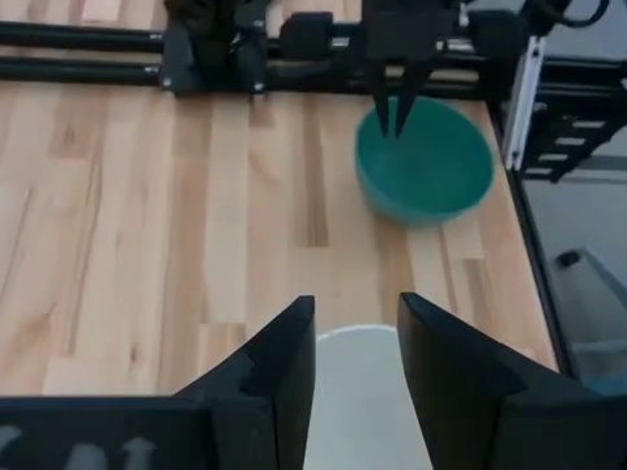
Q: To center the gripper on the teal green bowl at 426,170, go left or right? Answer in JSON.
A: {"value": "right"}
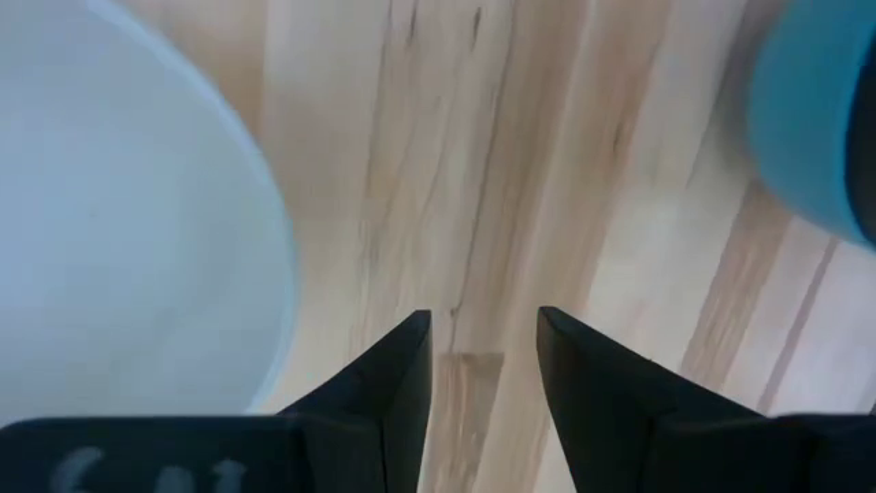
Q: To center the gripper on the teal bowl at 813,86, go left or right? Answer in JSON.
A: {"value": "right"}
